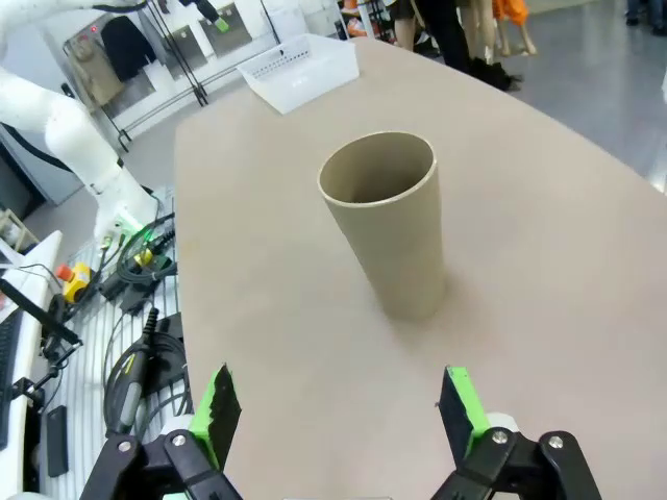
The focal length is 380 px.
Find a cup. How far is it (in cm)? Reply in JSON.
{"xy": [386, 224], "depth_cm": 24.5}
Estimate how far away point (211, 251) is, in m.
0.52
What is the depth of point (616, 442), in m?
0.22
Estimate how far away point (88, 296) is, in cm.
79.1
